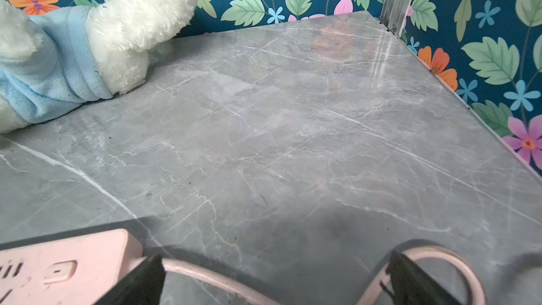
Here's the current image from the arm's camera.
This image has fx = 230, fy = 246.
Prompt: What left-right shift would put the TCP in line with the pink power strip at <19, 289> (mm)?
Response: It comes to 150 mm to the left.

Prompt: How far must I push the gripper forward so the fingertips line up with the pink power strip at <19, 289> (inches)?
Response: About 0.9 in along the axis.

